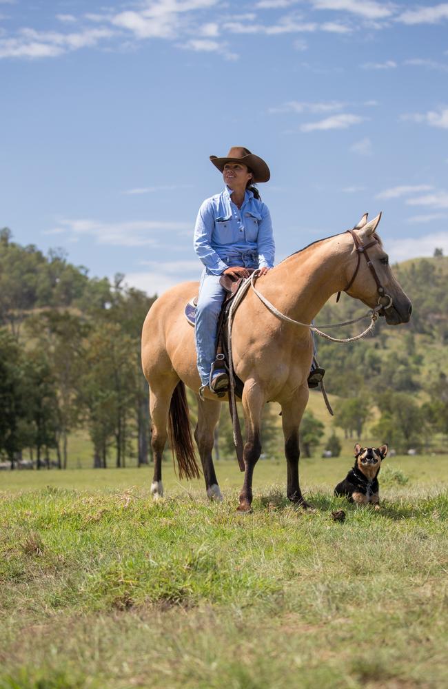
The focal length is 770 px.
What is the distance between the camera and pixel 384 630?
4.38 metres

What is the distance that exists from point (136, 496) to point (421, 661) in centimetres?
689

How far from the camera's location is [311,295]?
28.0ft

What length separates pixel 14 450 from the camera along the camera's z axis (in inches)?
2116

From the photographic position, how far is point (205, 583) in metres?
5.63

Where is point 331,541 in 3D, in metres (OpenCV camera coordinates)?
(0.97, 1.77, 6.93)

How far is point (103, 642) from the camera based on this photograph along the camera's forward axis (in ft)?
14.6

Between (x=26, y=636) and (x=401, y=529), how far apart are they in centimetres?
408

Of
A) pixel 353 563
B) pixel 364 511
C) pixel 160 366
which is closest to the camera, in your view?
pixel 353 563

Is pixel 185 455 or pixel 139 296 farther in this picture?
pixel 139 296

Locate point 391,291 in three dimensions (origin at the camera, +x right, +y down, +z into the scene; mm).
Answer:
(1805, -577, 8312)

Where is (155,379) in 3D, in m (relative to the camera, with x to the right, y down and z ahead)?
(-1.03, 0.52, 11.52)

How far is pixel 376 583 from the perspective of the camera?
543 cm

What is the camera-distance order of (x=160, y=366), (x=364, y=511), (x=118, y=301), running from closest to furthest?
(x=364, y=511) → (x=160, y=366) → (x=118, y=301)

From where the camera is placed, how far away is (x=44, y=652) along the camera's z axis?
168 inches

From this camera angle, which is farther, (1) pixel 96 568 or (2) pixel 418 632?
(1) pixel 96 568

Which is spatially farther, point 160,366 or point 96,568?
point 160,366

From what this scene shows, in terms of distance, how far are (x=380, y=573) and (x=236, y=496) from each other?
461 centimetres

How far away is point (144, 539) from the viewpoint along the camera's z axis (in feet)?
23.6

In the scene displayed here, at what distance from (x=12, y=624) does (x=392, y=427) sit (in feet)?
242

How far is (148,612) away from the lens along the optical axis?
5.23 meters

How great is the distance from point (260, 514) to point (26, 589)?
8.91 feet

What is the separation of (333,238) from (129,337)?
179 feet
